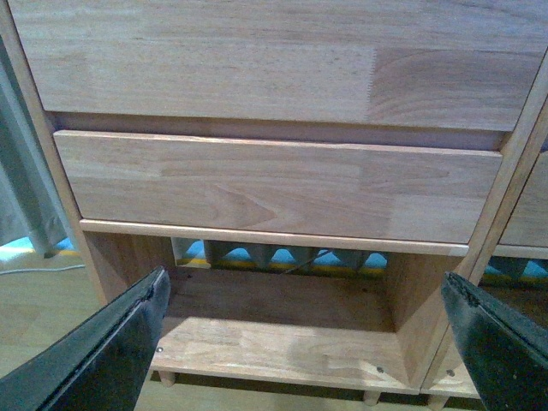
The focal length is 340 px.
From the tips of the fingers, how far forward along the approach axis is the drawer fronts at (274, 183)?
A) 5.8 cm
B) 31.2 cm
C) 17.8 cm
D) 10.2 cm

B

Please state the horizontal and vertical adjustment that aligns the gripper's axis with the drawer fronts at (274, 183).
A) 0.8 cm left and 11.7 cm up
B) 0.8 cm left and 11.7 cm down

B

